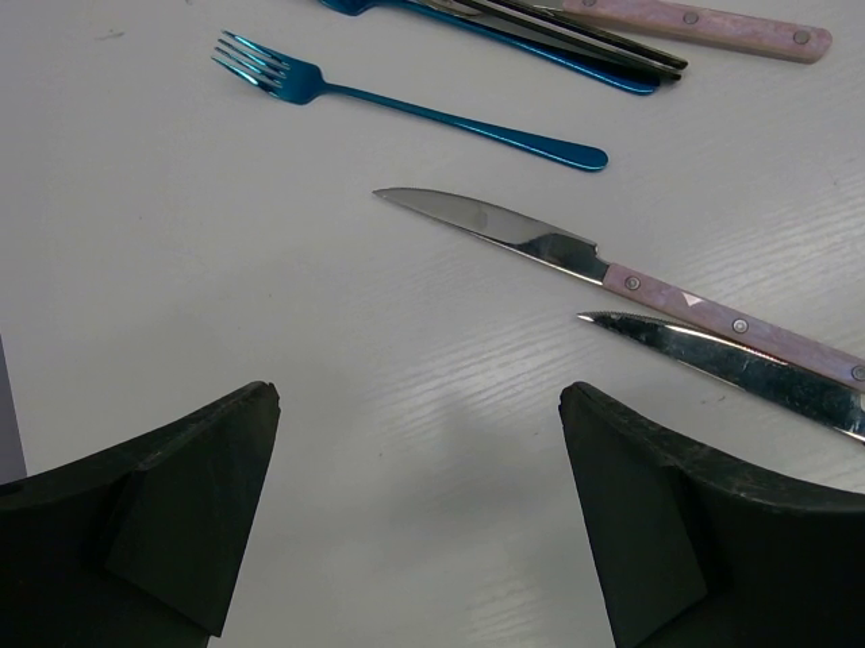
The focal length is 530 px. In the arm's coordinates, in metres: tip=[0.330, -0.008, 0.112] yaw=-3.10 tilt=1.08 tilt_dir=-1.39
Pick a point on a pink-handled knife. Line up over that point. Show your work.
Pink-handled knife: pixel (764, 37)
Going straight down, the gripper lands at: (481, 402)
Error right in the picture: about 0.131 m
Error up in the picture: about 0.156 m
Picture right, in the arm's axes = (cos(yaw), sin(yaw)) = (cos(-3.10), sin(-3.10)) = (-0.999, -0.042)
Picture up, in the arm's axes = (-sin(yaw), cos(yaw)) = (0.042, -0.999)
Move = error right * picture right + error up * picture up = 0.131 * (-0.999, -0.042) + 0.156 * (0.042, -0.999) = (-0.124, -0.161) m
Goal = tip + move = (0.330, -0.008) + (-0.124, -0.161) = (0.206, -0.169) m
Length of the move = sqrt((-0.124)^2 + (-0.161)^2) = 0.203 m
Lined up to begin with (within 0.02 m)? 0.203 >= 0.02, so no
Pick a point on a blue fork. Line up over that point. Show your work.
Blue fork: pixel (289, 80)
Going straight down, the gripper lands at: (481, 402)
Error right in the picture: about -0.098 m
Error up in the picture: about 0.174 m
Picture right, in the arm's axes = (cos(yaw), sin(yaw)) = (cos(-3.10), sin(-3.10)) = (-0.999, -0.042)
Picture up, in the arm's axes = (-sin(yaw), cos(yaw)) = (0.042, -0.999)
Move = error right * picture right + error up * picture up = -0.098 * (-0.999, -0.042) + 0.174 * (0.042, -0.999) = (0.105, -0.170) m
Goal = tip + move = (0.330, -0.008) + (0.105, -0.170) = (0.435, -0.178) m
Length of the move = sqrt(0.105^2 + (-0.170)^2) = 0.200 m
Lined up to begin with (within 0.02 m)? 0.200 >= 0.02, so no
